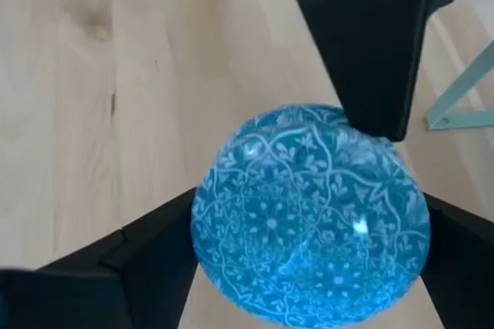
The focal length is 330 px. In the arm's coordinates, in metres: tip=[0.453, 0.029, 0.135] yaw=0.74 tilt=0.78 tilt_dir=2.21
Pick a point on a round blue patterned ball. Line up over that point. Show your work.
Round blue patterned ball: pixel (308, 219)
Where the gripper would land: (308, 202)
Gap right in the image ≈ -0.004 m
Gap up in the image ≈ -0.010 m
Image right, in the arm's axes = (cos(yaw), sin(yaw)) = (cos(0.74), sin(0.74)) = (0.738, 0.674)
Image up, in the arm's axes = (-sin(yaw), cos(yaw)) = (-0.674, 0.738)
Move = gap right × image right + gap up × image up = -0.004 × (0.738, 0.674) + (-0.010) × (-0.674, 0.738) = (0.004, -0.010) m
Target = tip + move = (0.453, 0.029) + (0.004, -0.010) = (0.457, 0.019) m
Distance to move = √(0.004² + (-0.010)²) = 0.011 m
Lined up already (within 0.02 m)? 0.011 < 0.02, so yes
